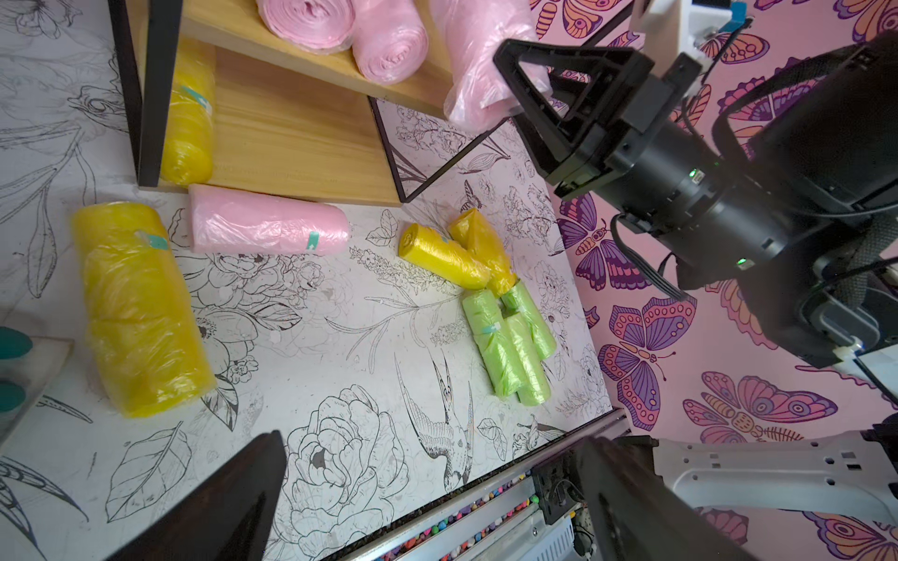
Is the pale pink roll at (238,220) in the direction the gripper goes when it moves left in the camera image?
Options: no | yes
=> yes
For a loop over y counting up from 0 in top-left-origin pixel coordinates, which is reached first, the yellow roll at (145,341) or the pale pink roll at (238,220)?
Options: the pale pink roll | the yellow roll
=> the pale pink roll
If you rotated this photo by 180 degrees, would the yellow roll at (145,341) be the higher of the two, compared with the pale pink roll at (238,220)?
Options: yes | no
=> yes
